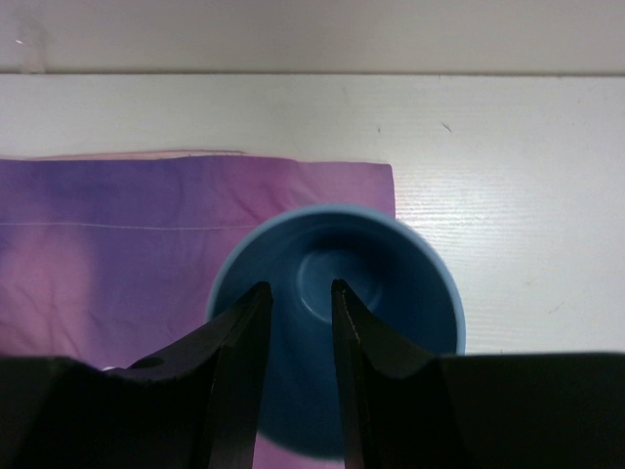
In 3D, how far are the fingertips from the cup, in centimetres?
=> Approx. 7.1 cm.
